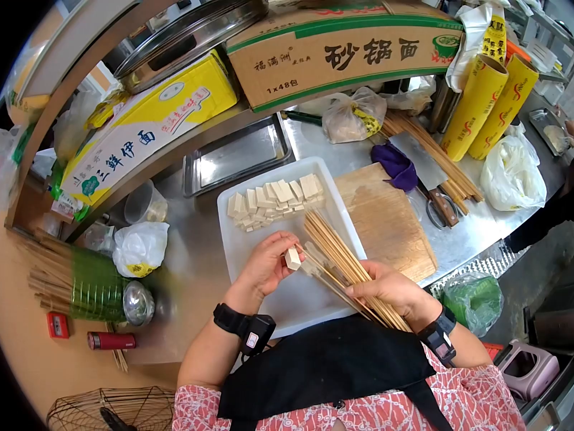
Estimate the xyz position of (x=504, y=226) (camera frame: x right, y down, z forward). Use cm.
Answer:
(67.4, 2.9, 43.7)

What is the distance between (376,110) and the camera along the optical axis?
23.62 inches

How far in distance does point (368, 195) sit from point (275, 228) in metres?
0.26

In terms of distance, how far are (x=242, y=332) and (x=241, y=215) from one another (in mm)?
284

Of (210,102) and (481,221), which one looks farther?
(481,221)

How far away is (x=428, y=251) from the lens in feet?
1.50

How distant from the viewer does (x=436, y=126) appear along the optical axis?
59.5 centimetres

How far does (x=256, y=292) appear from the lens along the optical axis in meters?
0.32

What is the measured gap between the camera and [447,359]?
193 mm

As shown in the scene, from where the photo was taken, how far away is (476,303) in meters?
0.88

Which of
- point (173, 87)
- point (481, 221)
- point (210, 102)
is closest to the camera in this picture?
point (173, 87)

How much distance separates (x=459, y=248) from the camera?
46.0 centimetres

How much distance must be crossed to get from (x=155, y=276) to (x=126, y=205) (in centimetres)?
26.6

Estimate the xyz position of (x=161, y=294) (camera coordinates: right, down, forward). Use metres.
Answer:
(-0.447, 0.269, 0.646)

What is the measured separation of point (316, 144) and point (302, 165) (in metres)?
0.23

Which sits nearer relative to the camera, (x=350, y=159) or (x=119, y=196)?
(x=119, y=196)

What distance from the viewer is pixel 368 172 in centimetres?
56.6

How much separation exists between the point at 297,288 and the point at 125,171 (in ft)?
1.62

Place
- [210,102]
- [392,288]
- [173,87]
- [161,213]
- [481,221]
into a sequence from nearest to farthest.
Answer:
[392,288] < [173,87] < [210,102] < [481,221] < [161,213]

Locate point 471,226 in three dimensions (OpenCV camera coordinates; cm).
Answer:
(53.2, 2.8, 47.4)

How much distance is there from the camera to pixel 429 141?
1.858 feet

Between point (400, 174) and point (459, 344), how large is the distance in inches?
17.16

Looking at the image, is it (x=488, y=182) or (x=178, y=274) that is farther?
(x=178, y=274)
